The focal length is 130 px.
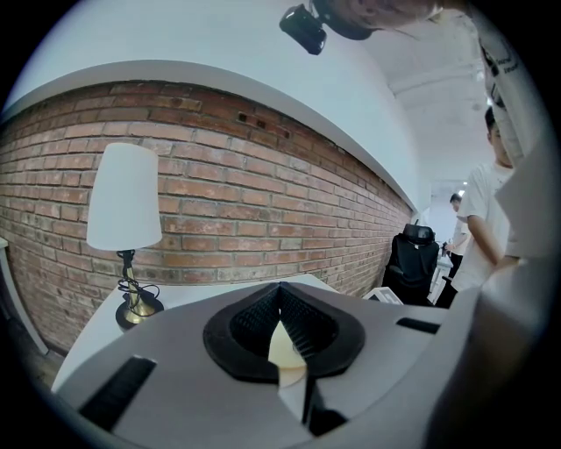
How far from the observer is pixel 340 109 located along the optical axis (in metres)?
0.440

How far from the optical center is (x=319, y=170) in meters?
0.594

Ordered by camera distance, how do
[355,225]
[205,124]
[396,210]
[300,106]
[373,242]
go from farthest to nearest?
[396,210] > [373,242] > [355,225] > [300,106] > [205,124]

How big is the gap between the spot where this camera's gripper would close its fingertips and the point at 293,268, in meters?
0.509

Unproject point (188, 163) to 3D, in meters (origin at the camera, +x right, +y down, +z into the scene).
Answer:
(-0.282, -0.181, 0.339)

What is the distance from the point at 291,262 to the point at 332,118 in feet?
2.066

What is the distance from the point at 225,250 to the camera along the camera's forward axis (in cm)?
43.1

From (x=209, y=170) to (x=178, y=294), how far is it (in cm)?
40.2

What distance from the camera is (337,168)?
654mm

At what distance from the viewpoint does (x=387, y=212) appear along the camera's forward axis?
1.108 meters

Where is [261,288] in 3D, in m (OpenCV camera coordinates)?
(-0.015, 0.052, 0.096)

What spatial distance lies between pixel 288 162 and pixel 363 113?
0.557 metres

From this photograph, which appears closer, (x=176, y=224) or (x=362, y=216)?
(x=176, y=224)

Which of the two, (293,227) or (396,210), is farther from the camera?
(396,210)

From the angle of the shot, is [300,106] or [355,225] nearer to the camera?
[300,106]

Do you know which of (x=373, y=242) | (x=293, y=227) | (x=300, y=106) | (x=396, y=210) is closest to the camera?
(x=300, y=106)

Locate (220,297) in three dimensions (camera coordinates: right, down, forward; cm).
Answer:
(-4.2, 5.3, 8.0)

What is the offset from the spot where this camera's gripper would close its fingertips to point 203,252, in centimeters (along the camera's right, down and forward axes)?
(-26.2, 4.5, 28.5)

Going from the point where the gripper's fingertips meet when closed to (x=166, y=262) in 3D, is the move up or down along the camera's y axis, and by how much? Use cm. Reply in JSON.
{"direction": "down", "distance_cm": 7.5}

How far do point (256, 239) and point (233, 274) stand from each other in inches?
6.04

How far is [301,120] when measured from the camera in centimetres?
44.9

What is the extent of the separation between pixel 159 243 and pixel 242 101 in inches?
22.18

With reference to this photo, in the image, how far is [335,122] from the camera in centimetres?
43.0

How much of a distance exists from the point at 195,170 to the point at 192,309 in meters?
0.417

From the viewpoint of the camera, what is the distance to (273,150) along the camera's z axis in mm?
470

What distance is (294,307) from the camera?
0.084 metres

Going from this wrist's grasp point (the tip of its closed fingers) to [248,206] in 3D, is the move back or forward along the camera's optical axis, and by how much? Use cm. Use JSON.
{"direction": "forward", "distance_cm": 34.4}
